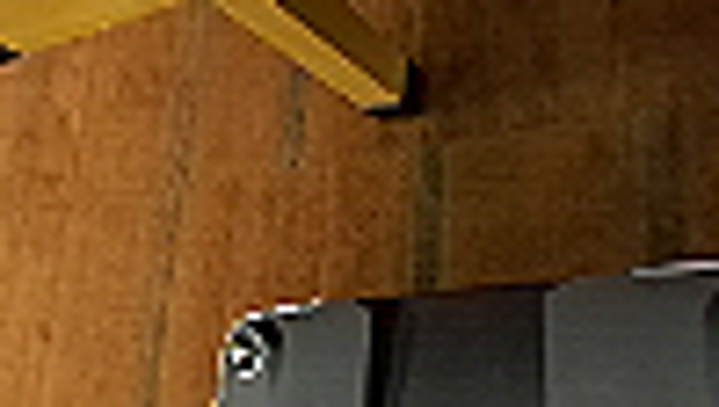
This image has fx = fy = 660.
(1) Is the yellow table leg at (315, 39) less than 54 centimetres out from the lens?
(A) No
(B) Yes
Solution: A
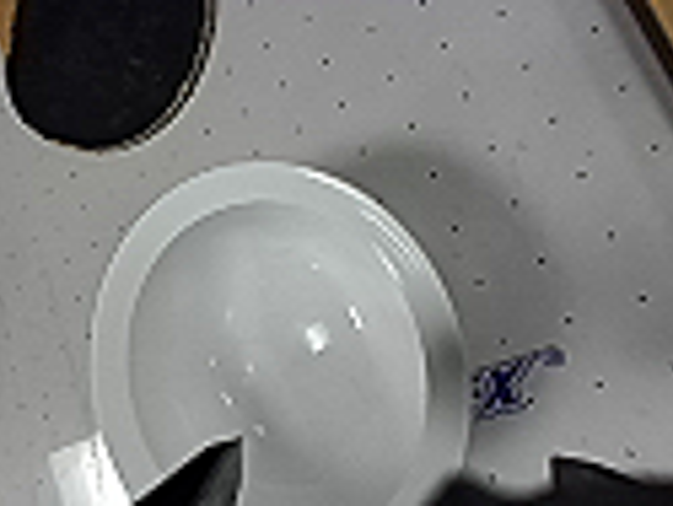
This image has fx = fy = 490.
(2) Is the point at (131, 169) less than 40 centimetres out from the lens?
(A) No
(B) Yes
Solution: B
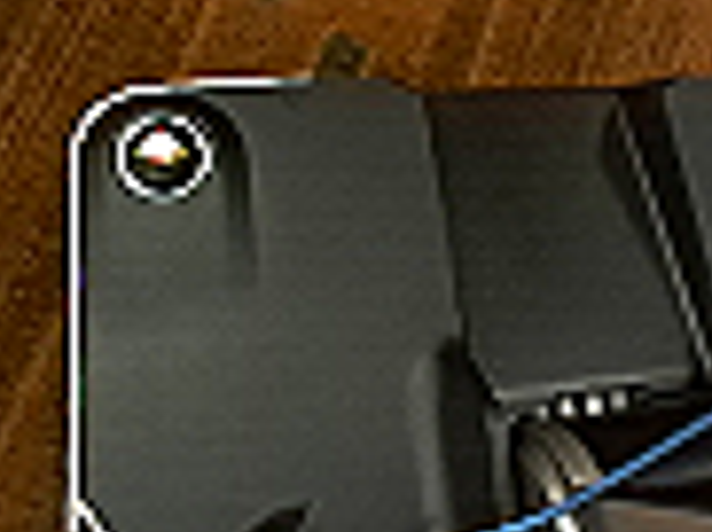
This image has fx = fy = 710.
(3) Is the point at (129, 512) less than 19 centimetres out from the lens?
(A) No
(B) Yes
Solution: A
